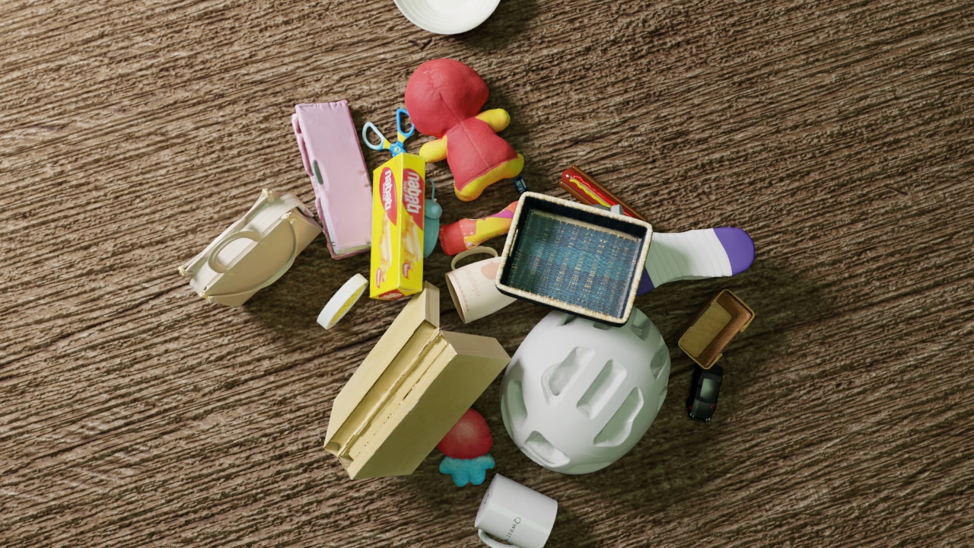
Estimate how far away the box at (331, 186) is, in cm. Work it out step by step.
Opposite edges: (316, 102), (360, 253)
Actual span ≈ 23.5 cm
Span in pixels = √((360 − 316)² + (253 − 102)²) = 157 px
Focal length ≈ 700 px
Depth = focal length × actual span ÷ span in pixels = 700 × 23.5 ÷ 157 = 104.8 cm
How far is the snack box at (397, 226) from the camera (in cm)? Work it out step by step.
Opposite edges: (400, 153), (396, 299)
Actual span ≈ 21.3 cm
Span in pixels = √((400 − 396)² + (299 − 153)²) = 146 px
Depth = focal length × actual span ÷ span in pixels = 700 × 21.3 ÷ 146 = 102.1 cm
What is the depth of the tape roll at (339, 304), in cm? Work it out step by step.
Opposite edges: (364, 277), (320, 325)
Actual span ≈ 9.7 cm
Span in pixels = √((364 − 320)² + (325 − 277)²) = 65 px
Depth = focal length × actual span ÷ span in pixels = 700 × 9.7 ÷ 65 = 104.5 cm
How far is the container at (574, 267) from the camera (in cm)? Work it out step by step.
Opposite edges: (506, 239), (641, 277)
Actual span ≈ 19.5 cm
Span in pixels = √((641 − 506)² + (277 − 239)²) = 140 px
Depth = focal length × actual span ÷ span in pixels = 700 × 19.5 ÷ 140 = 97.5 cm
